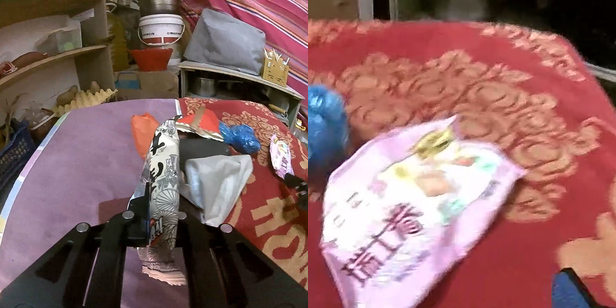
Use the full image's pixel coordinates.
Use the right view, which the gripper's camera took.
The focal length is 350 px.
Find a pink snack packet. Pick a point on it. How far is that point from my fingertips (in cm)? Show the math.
Where the fingertips would meet: pixel (429, 270), depth ≈ 12.9 cm
Pink snack packet: pixel (413, 211), depth ≈ 15.6 cm
Ahead = object depth - fingertip depth = 15.6 - 12.9 = 2.7 cm
Right of the fingertips ≈ -0.7 cm
Down from the fingertips ≈ -2.0 cm
Distance = √(ahead² + right² + down²) = √(2.7² + (-0.7)² + (-2.0)²) = 3.4 cm
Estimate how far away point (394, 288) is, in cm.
13.5
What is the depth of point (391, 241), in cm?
14.8
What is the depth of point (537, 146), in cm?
22.2
